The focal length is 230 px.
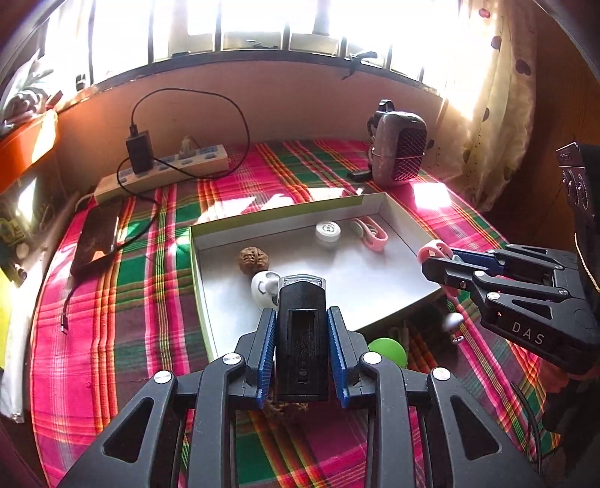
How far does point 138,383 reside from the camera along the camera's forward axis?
13.1 cm

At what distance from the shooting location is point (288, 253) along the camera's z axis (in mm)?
239

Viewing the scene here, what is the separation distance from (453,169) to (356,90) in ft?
1.423

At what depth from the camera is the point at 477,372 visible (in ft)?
0.508

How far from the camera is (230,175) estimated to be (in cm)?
35.6

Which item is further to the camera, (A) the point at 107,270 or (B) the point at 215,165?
(B) the point at 215,165

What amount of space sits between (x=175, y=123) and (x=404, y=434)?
0.531 m

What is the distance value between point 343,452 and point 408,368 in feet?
0.289

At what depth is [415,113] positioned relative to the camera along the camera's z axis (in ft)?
1.776

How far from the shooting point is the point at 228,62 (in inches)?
12.58

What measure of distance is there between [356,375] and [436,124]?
2.738ft

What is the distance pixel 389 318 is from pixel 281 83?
0.481 m

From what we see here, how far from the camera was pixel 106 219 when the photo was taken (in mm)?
245

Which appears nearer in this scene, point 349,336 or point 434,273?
point 349,336

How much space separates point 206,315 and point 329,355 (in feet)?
0.362

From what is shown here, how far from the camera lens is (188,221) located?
265 millimetres

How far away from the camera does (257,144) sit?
0.464 meters

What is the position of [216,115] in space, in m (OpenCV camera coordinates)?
(-0.171, -0.288, 0.393)

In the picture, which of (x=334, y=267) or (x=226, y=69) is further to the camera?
(x=226, y=69)

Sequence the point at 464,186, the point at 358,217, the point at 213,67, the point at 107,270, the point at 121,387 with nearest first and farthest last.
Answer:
the point at 121,387 < the point at 107,270 < the point at 358,217 < the point at 213,67 < the point at 464,186

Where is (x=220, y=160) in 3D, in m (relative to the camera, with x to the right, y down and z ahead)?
(-0.134, -0.158, 0.350)

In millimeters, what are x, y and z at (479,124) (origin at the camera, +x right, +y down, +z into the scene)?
(578, -420, 486)

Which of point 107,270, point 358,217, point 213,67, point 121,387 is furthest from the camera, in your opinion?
point 213,67
